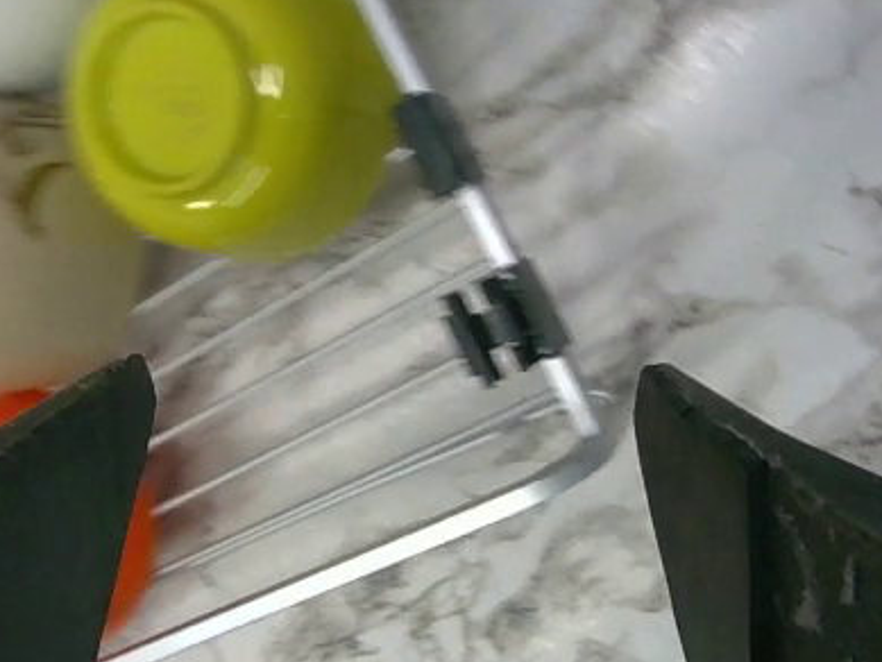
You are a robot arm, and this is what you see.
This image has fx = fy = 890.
Prompt: If this photo were placed immediately to the right of another photo, would the lime green bowl at (232, 94) be closer to the join than to this photo's outer edge? Format: JSON
Response: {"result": "yes"}

Prompt: Mirror this picture across its horizontal midline: is the lime green bowl at (232, 94) now left or right of centre? Format: JSON
Response: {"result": "left"}

